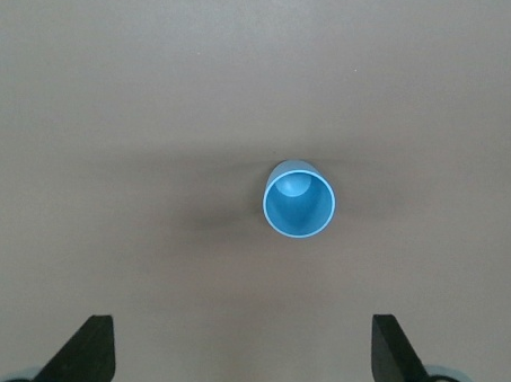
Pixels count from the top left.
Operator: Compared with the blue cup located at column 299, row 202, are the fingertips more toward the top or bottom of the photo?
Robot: Bottom
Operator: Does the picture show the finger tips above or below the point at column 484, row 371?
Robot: Above
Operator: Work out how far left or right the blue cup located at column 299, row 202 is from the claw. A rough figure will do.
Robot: Right 45 mm
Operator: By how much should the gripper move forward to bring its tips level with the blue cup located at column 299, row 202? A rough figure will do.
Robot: 405 mm
